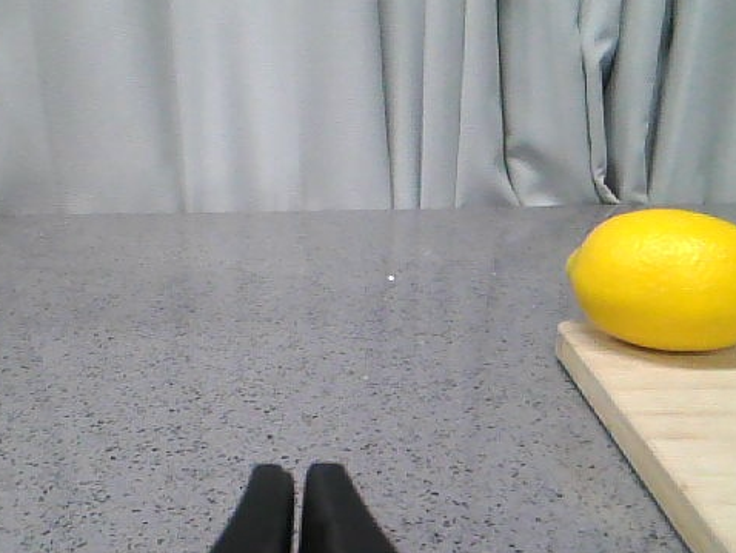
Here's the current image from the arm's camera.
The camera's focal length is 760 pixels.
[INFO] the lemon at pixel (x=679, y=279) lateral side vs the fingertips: Right.
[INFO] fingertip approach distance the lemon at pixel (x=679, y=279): 20.4 centimetres.
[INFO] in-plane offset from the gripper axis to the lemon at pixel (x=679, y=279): Right by 16.2 centimetres and down by 3.2 centimetres.
